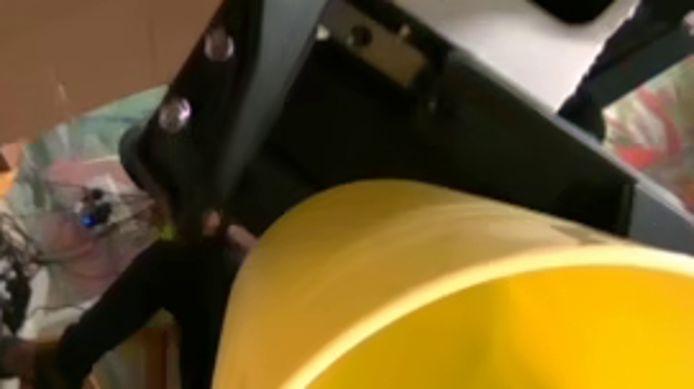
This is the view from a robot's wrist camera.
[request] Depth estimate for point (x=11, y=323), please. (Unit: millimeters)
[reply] 2579 mm.
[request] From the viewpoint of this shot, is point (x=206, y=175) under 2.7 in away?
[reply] No.
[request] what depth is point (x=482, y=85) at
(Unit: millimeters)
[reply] 197 mm.
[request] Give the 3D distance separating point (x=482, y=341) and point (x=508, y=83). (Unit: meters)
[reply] 0.071 m.
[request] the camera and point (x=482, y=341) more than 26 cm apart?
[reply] No.
